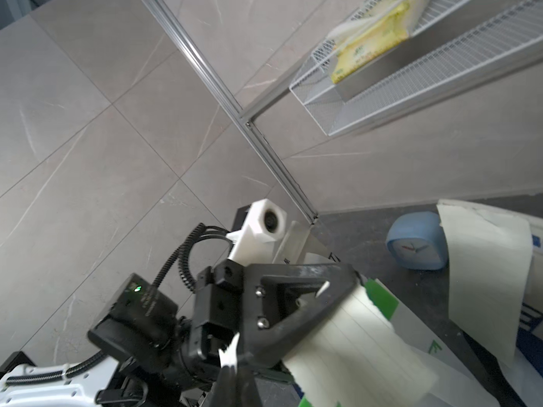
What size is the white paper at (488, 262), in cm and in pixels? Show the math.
Real size ≈ 13.8 cm
Edge pixels: (482, 208), (499, 360)
Size in the image = √((499 − 482)² + (360 − 208)²) = 153 px
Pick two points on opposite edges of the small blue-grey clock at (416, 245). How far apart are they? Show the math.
Real size ≈ 10.7 cm
Edge pixels: (413, 212), (419, 269)
Size in the image = √((419 − 413)² + (269 − 212)²) = 57 px
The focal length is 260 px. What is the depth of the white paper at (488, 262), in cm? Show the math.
Distance from the camera = focal length × real size / size in the image = 260 × 13.8 / 153 = 23.5 cm
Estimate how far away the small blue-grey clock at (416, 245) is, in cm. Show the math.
Distance from the camera = focal length × real size / size in the image = 260 × 10.7 / 57 = 48.8 cm
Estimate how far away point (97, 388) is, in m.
0.25
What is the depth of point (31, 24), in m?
0.63
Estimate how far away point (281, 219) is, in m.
0.24
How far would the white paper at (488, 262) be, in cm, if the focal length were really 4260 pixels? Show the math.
Distance from the camera = focal length × real size / size in the image = 4260 × 13.8 / 153 = 384.2 cm
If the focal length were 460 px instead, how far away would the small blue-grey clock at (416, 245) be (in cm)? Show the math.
Distance from the camera = focal length × real size / size in the image = 460 × 10.7 / 57 = 86.4 cm
